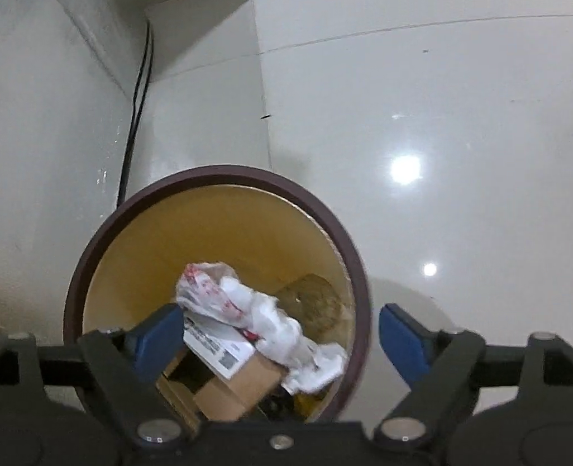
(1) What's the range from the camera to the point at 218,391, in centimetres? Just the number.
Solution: 35.9
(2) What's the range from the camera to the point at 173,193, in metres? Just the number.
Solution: 0.352
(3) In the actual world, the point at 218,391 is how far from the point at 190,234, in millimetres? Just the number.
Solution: 150
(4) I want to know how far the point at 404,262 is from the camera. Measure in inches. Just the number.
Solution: 21.9
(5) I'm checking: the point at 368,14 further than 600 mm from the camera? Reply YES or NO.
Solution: YES
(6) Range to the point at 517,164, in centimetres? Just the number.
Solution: 57.7
